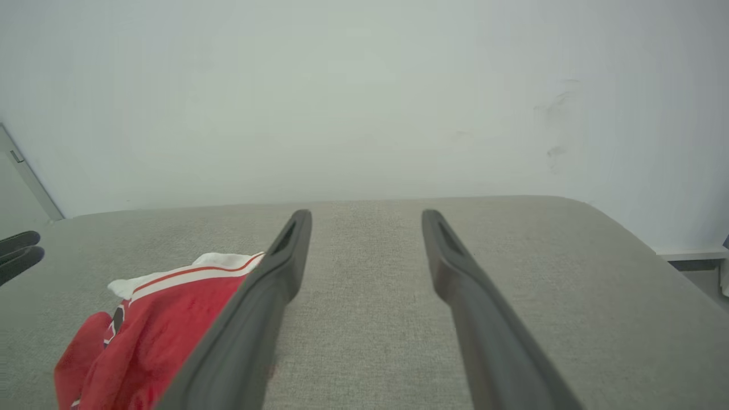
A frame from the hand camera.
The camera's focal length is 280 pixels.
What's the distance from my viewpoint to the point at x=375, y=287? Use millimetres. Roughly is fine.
Somewhere near 299 mm.
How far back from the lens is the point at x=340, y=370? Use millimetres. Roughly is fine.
I'd say 226 mm.
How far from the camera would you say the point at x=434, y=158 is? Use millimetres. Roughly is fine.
It's about 628 mm away.
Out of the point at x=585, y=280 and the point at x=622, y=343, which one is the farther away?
The point at x=585, y=280, by depth.
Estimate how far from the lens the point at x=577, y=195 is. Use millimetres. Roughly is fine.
637 mm, roughly.
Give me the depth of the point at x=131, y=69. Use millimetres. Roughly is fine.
It's 589 mm away.
